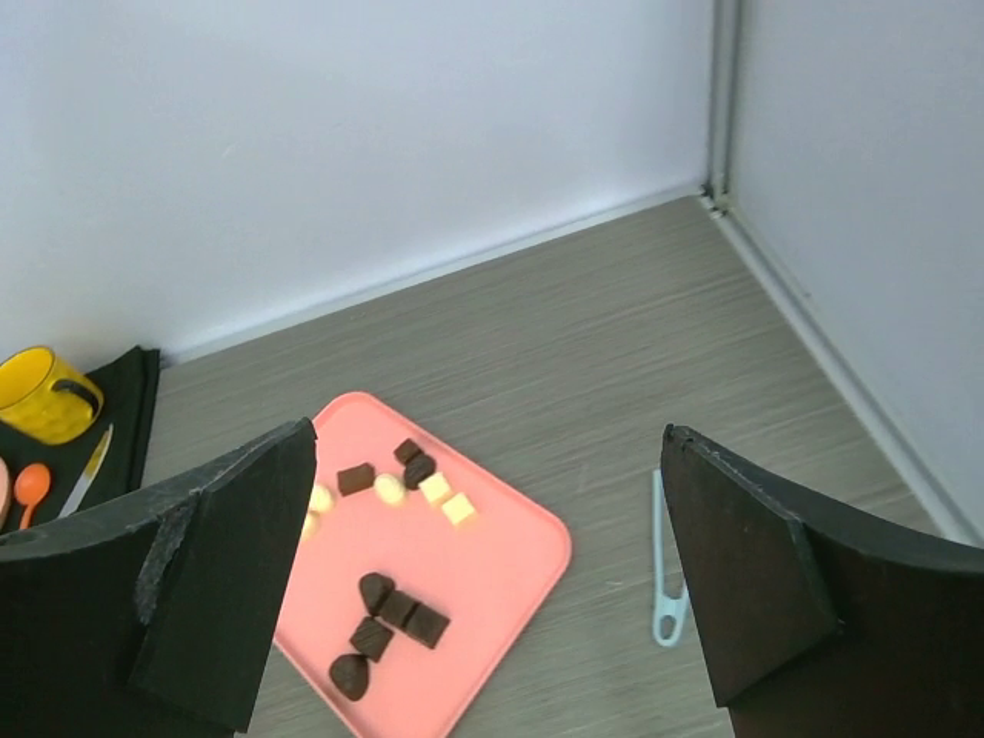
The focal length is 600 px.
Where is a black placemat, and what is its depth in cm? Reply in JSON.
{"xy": [128, 380], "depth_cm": 73.0}
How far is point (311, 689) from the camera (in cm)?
47.3
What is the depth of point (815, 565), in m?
0.078
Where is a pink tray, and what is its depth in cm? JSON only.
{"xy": [486, 572], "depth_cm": 49.6}
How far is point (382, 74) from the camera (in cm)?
57.7
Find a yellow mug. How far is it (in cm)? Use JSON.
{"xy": [49, 400], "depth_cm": 65.6}
